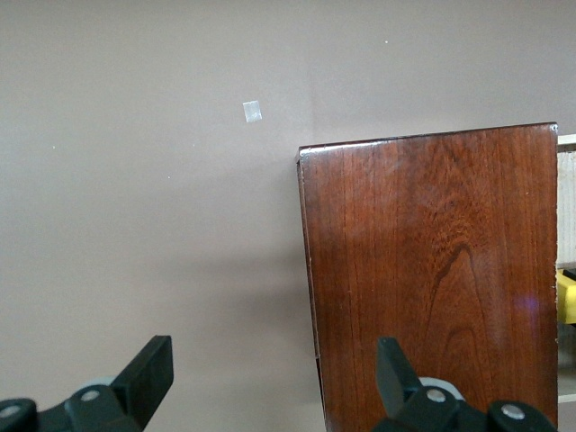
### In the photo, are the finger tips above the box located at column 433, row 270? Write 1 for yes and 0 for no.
0

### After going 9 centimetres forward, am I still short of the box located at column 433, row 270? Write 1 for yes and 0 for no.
1

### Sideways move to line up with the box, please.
right by 15.5 centimetres

